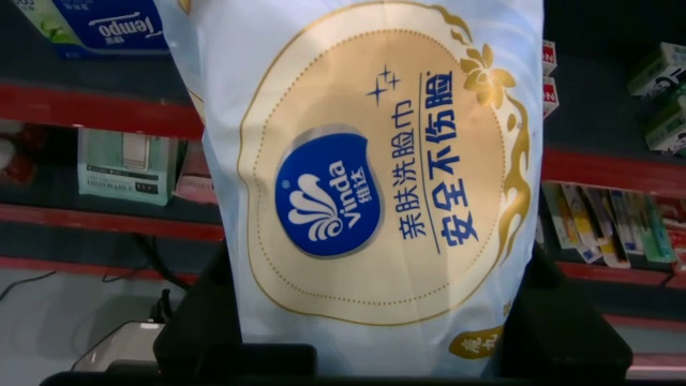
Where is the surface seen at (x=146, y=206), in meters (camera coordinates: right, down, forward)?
(-0.401, 0.024, 0.726)

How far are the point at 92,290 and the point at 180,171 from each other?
2.079 feet

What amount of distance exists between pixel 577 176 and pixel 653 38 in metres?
0.20

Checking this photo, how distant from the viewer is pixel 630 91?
0.41 meters

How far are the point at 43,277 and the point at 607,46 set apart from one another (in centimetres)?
146.1

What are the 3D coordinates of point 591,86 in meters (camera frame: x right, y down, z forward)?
(0.299, -0.129, 0.410)

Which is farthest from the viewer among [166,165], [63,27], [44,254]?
[44,254]

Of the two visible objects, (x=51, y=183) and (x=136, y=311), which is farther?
(x=136, y=311)

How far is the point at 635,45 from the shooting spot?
0.42 metres

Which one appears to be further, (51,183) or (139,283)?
(139,283)

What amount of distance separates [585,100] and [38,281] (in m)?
1.43

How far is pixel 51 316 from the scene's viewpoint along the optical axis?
1043 millimetres

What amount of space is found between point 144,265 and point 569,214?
1147 millimetres

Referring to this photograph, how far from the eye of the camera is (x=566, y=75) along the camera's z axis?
0.41 metres

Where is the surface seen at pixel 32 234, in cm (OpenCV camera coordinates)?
(-90.6, 11.6, 103.3)

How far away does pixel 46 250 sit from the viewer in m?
1.02

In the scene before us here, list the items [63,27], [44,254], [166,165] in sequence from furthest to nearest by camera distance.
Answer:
[44,254] → [166,165] → [63,27]

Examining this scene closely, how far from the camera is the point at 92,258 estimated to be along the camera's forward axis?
1033 millimetres

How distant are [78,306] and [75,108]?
97.1cm

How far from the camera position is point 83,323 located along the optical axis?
41.03 inches

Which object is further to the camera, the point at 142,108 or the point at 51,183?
the point at 51,183

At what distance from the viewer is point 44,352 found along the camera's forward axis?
1014 mm

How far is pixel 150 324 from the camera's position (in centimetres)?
100.8
